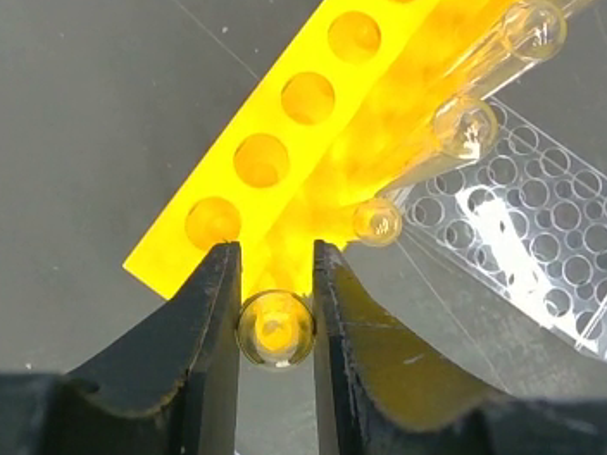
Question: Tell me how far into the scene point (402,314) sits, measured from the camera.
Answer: Looks like 362 mm.

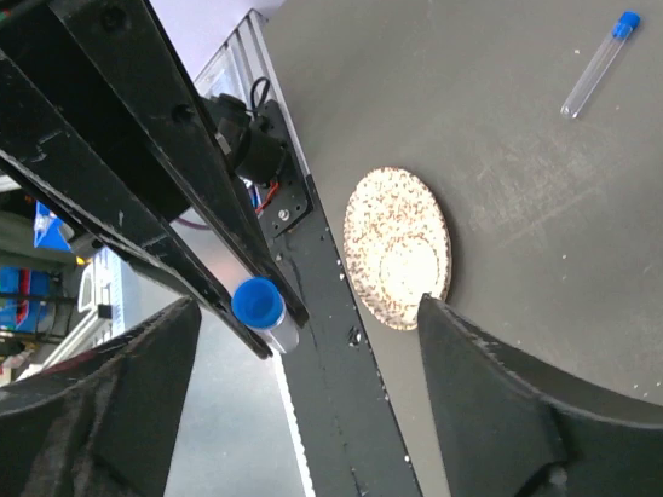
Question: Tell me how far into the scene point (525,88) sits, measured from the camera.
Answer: Looks like 407 mm.

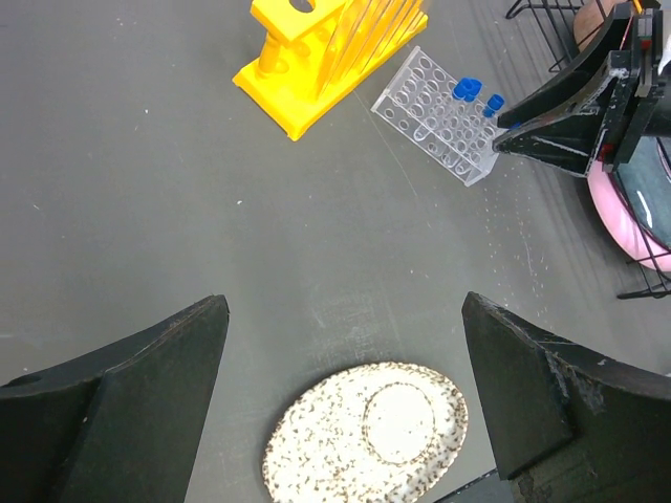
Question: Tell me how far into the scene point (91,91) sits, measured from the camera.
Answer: Looks like 325 mm.

